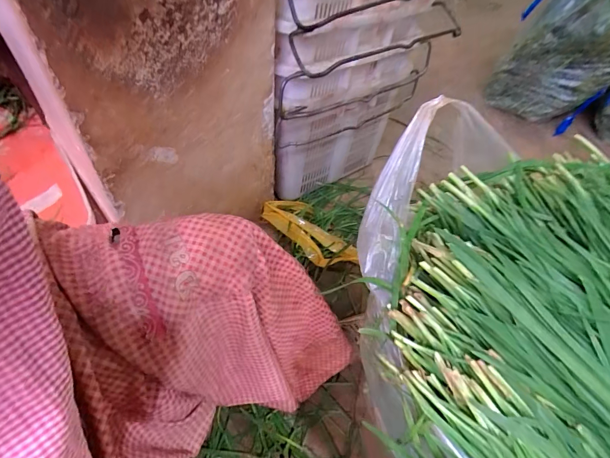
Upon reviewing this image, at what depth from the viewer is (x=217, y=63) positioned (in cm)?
58.1

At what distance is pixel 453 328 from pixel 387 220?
120 millimetres

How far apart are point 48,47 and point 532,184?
0.598 meters

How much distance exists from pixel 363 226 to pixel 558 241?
19.3cm

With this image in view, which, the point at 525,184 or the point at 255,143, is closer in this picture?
the point at 525,184

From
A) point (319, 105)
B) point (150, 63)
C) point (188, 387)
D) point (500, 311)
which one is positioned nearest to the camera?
point (500, 311)

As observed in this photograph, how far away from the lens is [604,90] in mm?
1184

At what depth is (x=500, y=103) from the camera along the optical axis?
4.403 feet

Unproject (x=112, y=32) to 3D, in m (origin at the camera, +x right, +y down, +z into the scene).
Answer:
(-0.255, -0.260, 0.463)

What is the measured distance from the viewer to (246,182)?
836 mm

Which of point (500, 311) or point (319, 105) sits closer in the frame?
point (500, 311)

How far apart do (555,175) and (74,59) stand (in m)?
0.603

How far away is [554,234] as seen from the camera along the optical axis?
0.356 m

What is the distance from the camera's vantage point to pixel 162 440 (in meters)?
0.473

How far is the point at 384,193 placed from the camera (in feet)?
1.212

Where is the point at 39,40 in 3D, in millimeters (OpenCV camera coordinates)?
(-318, -226, 418)

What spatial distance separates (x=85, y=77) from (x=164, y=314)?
1.146 feet

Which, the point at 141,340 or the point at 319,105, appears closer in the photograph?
the point at 141,340

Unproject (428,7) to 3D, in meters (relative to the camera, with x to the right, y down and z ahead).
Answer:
(0.274, -0.490, 0.776)

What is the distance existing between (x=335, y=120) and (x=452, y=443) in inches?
28.48

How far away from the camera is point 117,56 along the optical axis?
0.488 meters

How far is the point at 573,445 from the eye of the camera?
10.38 inches

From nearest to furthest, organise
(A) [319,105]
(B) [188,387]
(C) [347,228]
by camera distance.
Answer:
1. (B) [188,387]
2. (A) [319,105]
3. (C) [347,228]
